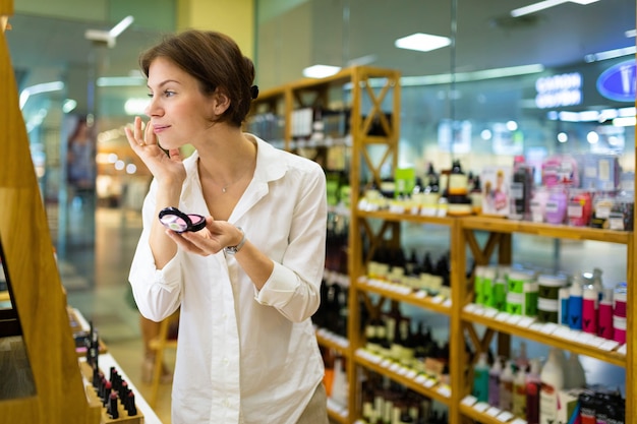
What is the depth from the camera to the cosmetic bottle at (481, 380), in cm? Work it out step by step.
Opposite edges: (482, 353), (480, 401)
Real size parallel to the image plane ≈ 24.9 cm
Apparent size = √((482 − 480)² + (401 − 353)²) = 48 px
Focal length ≈ 630 px
Distance from the camera = focal length × real size ÷ apparent size = 630 × 24.9 ÷ 48 = 326.8 cm
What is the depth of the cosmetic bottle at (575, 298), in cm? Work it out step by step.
Opposite edges: (576, 274), (574, 329)
Real size parallel to the image plane ≈ 23.7 cm
Apparent size = √((576 − 574)² + (329 − 274)²) = 55 px
Distance from the camera = focal length × real size ÷ apparent size = 630 × 23.7 ÷ 55 = 271.5 cm
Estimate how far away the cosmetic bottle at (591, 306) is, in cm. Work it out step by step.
Opposite edges: (590, 284), (589, 333)
Real size parallel to the image plane ≈ 20.6 cm
Apparent size = √((590 − 589)² + (333 − 284)²) = 49 px
Distance from the camera = focal length × real size ÷ apparent size = 630 × 20.6 ÷ 49 = 264.9 cm
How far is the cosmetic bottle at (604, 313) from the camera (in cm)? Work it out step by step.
Opposite edges: (605, 288), (605, 338)
Real size parallel to the image plane ≈ 20.6 cm
Apparent size = 338 − 288 = 50 px
Distance from the camera = focal length × real size ÷ apparent size = 630 × 20.6 ÷ 50 = 259.6 cm
